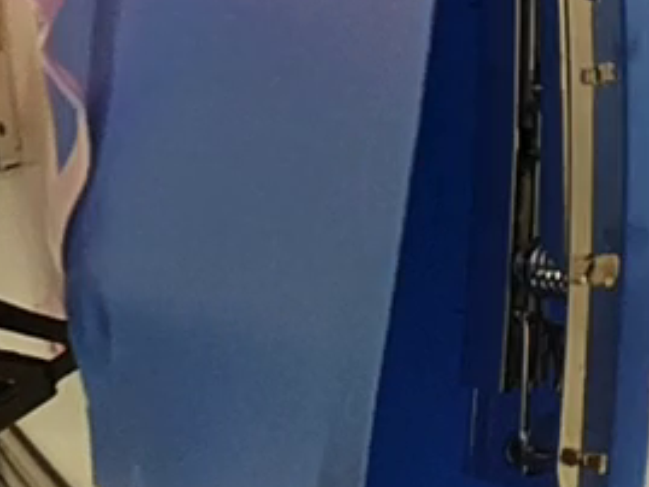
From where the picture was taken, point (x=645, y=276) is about 13.1 cm away.
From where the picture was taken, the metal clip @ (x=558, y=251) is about 14.5 cm away.
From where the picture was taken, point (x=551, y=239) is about 14.7 cm away.
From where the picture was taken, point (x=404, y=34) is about 17.9 cm away.
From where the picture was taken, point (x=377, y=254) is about 19.9 cm away.
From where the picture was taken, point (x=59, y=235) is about 36.8 cm away.
